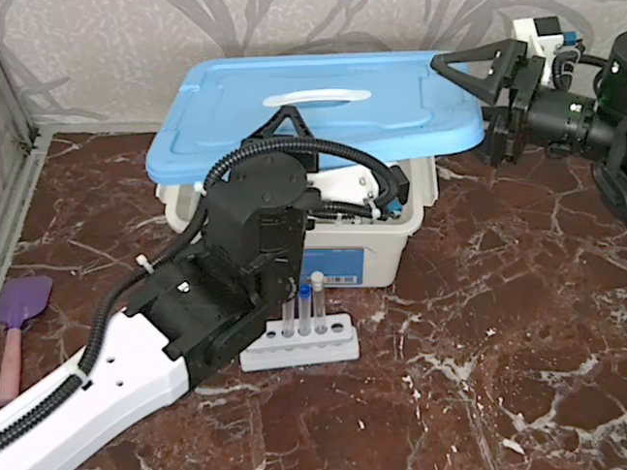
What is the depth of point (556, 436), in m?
0.905
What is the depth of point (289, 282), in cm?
56.1
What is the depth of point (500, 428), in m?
0.909
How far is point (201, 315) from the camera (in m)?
0.515
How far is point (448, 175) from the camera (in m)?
1.184
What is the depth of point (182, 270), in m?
0.543
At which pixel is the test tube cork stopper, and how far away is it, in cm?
(317, 276), 86.2 cm
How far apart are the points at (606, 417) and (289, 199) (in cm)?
63.7
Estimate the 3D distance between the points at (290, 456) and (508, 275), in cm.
41.4
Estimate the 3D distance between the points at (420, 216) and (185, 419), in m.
0.399
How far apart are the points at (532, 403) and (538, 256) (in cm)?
23.7
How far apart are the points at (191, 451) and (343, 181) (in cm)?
47.2
